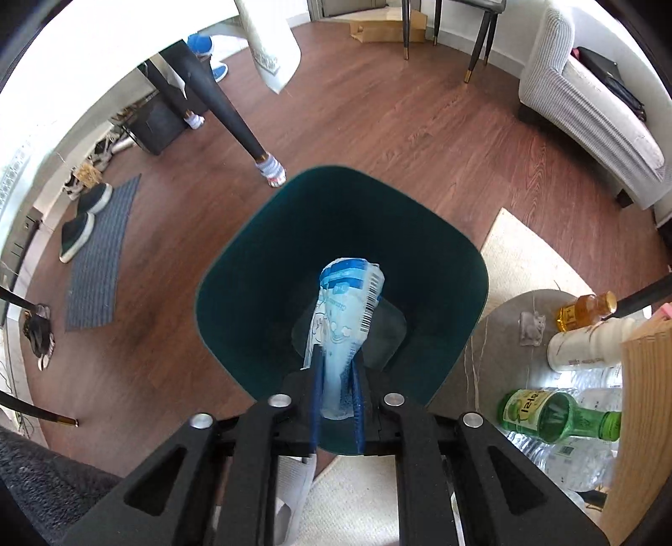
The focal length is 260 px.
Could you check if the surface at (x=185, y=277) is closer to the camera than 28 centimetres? No.
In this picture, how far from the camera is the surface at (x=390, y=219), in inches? About 10.8 inches.
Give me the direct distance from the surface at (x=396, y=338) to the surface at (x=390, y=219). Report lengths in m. About 0.255 metres.
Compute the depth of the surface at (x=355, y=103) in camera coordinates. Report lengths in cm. About 68.5 centimetres.
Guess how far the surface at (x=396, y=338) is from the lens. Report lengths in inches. About 18.0 inches.
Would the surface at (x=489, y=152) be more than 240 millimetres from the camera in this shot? Yes.
